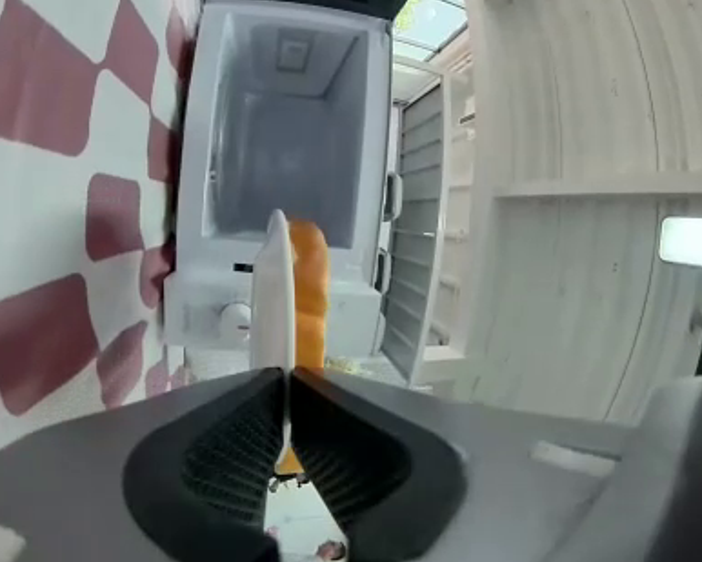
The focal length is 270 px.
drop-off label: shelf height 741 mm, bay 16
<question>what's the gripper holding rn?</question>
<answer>a white plate with orange-brown food on it</answer>
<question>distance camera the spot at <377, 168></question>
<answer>30 centimeters</answer>
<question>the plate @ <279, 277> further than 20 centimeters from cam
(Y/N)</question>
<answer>N</answer>
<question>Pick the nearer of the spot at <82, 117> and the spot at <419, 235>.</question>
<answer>the spot at <82, 117></answer>
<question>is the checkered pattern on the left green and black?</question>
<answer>no, it's red and white</answer>
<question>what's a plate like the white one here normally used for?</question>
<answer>It's normally used for serving or holding food.</answer>
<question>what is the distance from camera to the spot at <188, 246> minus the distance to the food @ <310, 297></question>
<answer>13 centimeters</answer>
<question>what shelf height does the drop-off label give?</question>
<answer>The label gives a shelf height of 741 mm.</answer>
